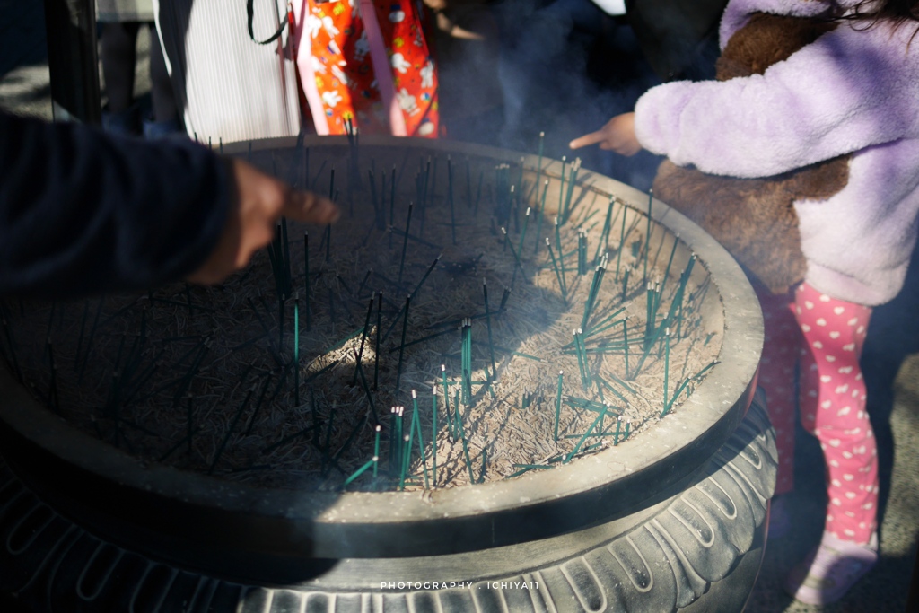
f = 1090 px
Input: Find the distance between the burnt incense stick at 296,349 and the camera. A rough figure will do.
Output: ~1.1 meters
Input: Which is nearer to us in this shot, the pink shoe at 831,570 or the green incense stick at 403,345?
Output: The green incense stick
